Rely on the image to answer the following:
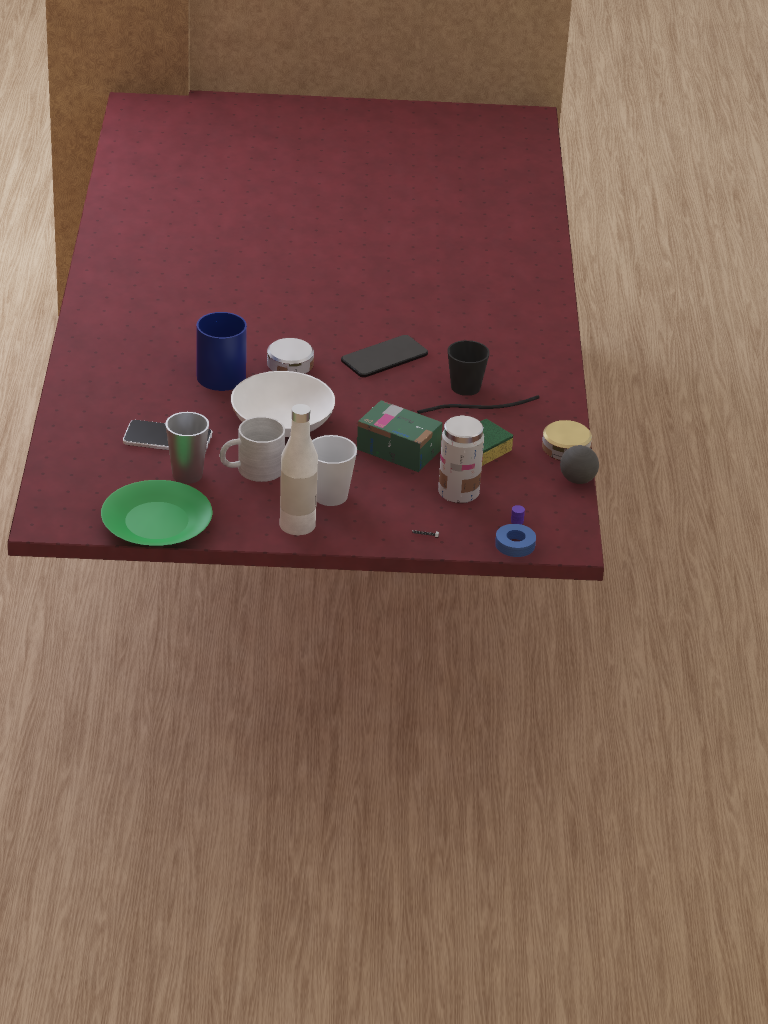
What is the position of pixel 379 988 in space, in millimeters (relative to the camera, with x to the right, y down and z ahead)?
(-7, 790, 3999)

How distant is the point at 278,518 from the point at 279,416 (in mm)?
298

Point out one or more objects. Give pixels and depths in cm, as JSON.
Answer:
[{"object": "cup", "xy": [467, 366], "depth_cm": 429.8}, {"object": "can", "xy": [564, 437], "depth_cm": 419.1}]

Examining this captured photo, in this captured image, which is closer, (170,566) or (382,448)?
(382,448)

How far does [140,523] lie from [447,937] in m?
0.877

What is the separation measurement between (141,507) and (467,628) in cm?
97.3

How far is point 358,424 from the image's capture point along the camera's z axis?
4161 mm

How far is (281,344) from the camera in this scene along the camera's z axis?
4.392m

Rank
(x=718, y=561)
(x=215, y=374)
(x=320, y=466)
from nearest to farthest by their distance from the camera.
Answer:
(x=320, y=466), (x=215, y=374), (x=718, y=561)

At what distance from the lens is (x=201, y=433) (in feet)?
13.214

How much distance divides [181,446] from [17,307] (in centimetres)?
175.1

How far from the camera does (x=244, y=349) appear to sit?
4.305m

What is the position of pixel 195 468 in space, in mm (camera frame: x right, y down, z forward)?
(-318, -73, 4072)

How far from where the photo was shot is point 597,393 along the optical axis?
5.480 metres

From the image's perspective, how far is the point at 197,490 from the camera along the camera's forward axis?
4.039 m

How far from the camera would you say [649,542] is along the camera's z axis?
503.2cm

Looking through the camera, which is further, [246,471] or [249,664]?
[249,664]

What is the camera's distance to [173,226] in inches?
188.61
